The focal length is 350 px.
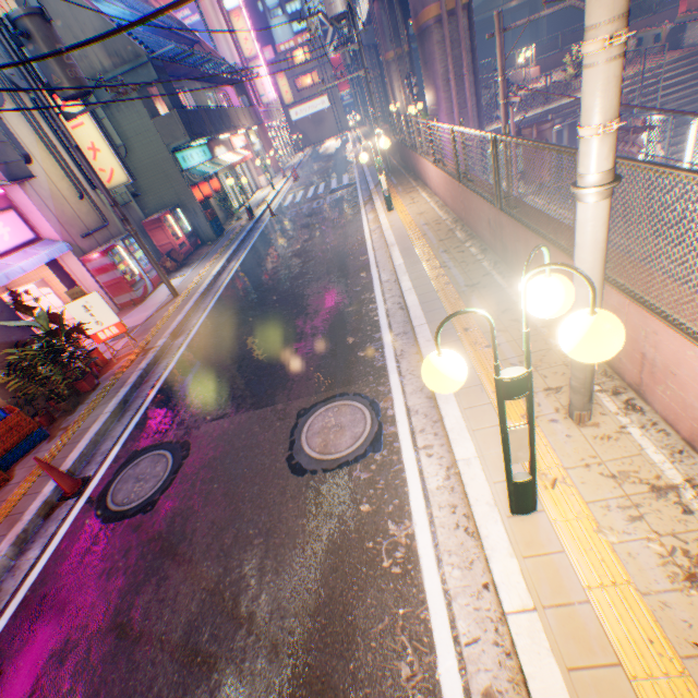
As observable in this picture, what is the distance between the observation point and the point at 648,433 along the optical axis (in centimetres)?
331

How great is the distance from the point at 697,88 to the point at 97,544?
25.9 m

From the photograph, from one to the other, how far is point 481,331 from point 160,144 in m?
17.2

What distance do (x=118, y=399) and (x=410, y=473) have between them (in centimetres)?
651

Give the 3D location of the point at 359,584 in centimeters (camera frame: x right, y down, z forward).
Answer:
(10, 221, 329)

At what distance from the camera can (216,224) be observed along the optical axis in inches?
715

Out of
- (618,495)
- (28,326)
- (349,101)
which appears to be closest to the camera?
(618,495)

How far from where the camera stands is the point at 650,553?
262cm

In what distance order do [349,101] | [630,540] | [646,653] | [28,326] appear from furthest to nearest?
[349,101] > [28,326] > [630,540] > [646,653]

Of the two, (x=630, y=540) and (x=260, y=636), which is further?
(x=260, y=636)

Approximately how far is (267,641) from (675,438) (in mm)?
4130

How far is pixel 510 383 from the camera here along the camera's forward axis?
2227 mm

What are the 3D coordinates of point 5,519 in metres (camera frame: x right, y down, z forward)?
(-5.30, 2.64, 5.39)

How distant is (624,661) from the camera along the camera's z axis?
2234 millimetres

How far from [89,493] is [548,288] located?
6.91 meters

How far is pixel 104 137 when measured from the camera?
12.1 m

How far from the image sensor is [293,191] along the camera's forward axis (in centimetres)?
2400

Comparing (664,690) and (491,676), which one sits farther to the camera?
(491,676)

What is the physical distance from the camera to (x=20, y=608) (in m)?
4.29

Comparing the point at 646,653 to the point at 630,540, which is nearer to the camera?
the point at 646,653

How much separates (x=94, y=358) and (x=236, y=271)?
19.3 feet

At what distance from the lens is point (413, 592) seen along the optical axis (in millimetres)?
3094

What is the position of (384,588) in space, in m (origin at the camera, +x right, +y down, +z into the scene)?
(0.32, 2.19, 3.19)
